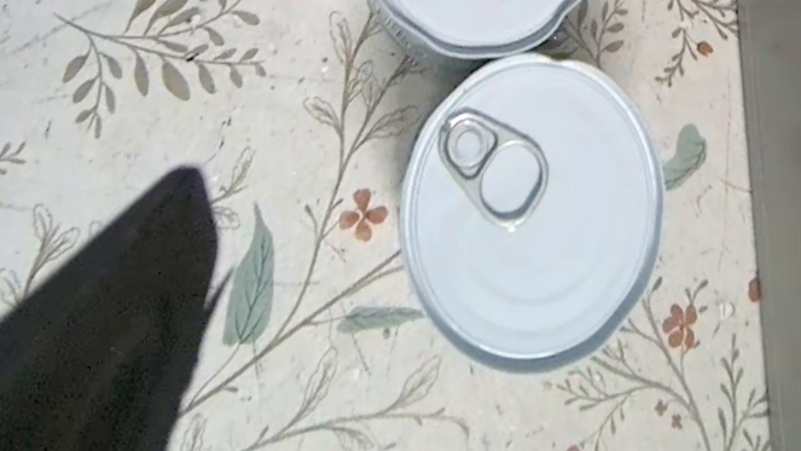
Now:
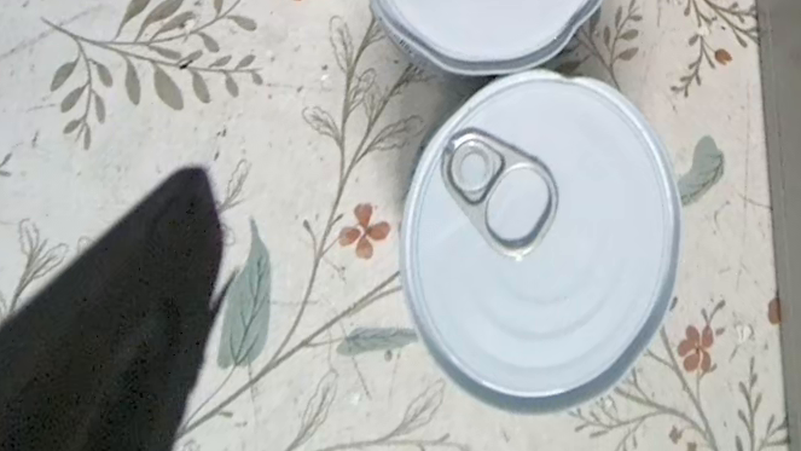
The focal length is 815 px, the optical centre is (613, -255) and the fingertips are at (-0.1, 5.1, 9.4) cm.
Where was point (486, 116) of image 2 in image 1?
[480, 97]
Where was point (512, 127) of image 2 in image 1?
[505, 107]
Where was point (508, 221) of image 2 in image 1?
[501, 195]
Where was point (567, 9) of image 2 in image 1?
out of view
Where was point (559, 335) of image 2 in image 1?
[550, 301]
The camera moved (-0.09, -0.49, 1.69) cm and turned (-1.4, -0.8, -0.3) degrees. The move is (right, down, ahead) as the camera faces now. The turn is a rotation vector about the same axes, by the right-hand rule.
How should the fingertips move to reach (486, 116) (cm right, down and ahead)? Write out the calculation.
Match in image 1: (480, 97)
Lens distortion: small
With the camera's turn undone = (480, 97) rotated by (1.4, 0.8, 0.3) degrees = (491, 72)
Parallax in y = 72 - 116 = -44 px
Pixels from centre = 72 - (-255) = 327 px
Depth = (focal length * move down - pixels from centre * move ahead) / parallax = (815 * (-0.49) - 327 * 1.69) / (-44) = (-399.35 - 552.63) / (-44) = -951.98 / (-44) = 21.6 cm
Right of the camera: about -3.4 cm
Down from the camera: about 9.2 cm
From the fingertips = (right, down, depth) - fingertips = (-3.4, 9.2, 21.6) - (-0.1, 5.1, 9.4) = (-3.3, 4.1, 12.2) cm
Between the fingers? no
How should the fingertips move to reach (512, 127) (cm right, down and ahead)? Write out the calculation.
Match in image 1: (505, 107)
Lens distortion: small
With the camera's turn undone = (505, 107) rotated by (1.4, 0.8, 0.3) degrees = (516, 82)
Parallax in y = 82 - 127 = -45 px
Pixels from centre = 82 - (-255) = 337 px
Depth = (focal length * move down - pixels from centre * move ahead) / parallax = (815 * (-0.49) - 337 * 1.69) / (-45) = (-399.35 - 569.53) / (-45) = -968.88 / (-45) = 21.5 cm
Right of the camera: about -2.7 cm
Down from the camera: about 9.4 cm
From the fingertips = (right, down, depth) - fingertips = (-2.7, 9.4, 21.5) - (-0.1, 5.1, 9.4) = (-2.6, 4.3, 12.1) cm
Between the fingers? no
